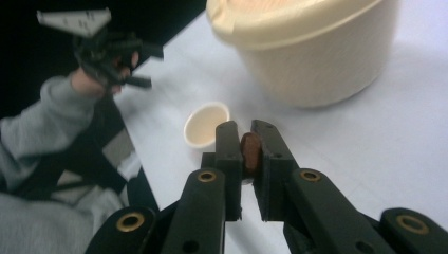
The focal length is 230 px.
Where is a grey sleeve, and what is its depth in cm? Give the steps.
Location: (39, 132)
Edges: (21, 114), (53, 151)
Size in the image = √((53 - 21)² + (151 - 114)²) = 49 px
Actual size ≈ 9.8 cm
Depth = focal length × actual size / size in the image = 230 × 9.8 / 49 = 46.0 cm
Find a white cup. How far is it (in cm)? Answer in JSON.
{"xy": [211, 113], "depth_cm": 29.6}
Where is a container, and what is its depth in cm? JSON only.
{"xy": [312, 44], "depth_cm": 19.9}
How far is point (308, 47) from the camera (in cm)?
20.1
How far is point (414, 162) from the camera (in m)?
0.214
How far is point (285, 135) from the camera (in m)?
0.294
